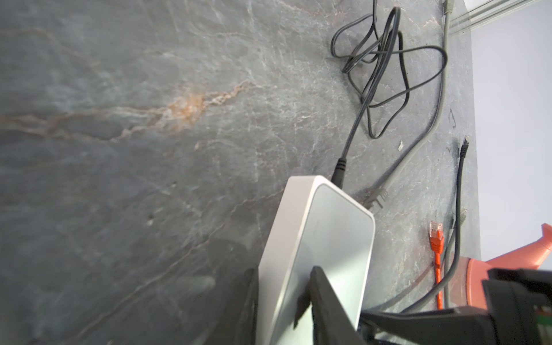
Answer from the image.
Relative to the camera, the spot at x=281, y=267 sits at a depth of 0.081 meters.
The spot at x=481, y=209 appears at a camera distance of 0.501 meters.
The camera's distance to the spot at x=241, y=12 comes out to 0.104 meters.
